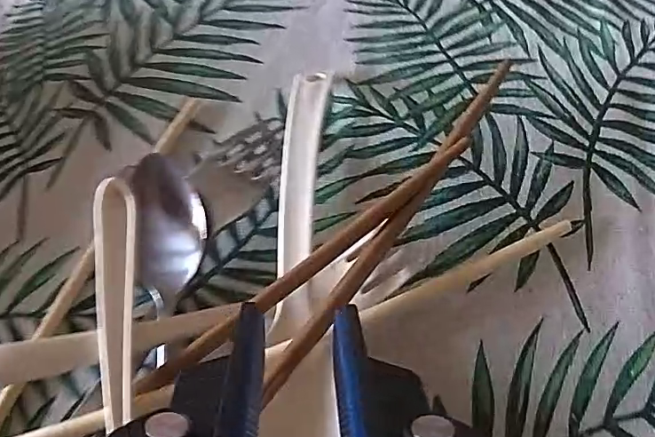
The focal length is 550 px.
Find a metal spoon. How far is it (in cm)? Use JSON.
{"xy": [173, 229], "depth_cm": 16.7}
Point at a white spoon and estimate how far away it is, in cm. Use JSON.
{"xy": [297, 229], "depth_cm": 16.4}
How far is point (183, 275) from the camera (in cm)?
16.6
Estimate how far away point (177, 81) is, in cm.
23.0
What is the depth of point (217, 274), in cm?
17.6
